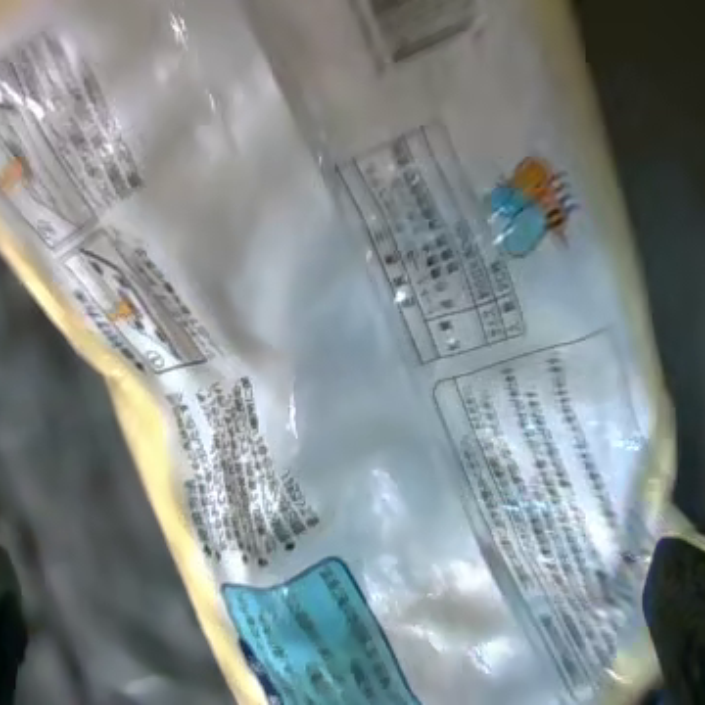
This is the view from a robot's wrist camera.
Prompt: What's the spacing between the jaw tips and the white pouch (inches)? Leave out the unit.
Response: 1.7

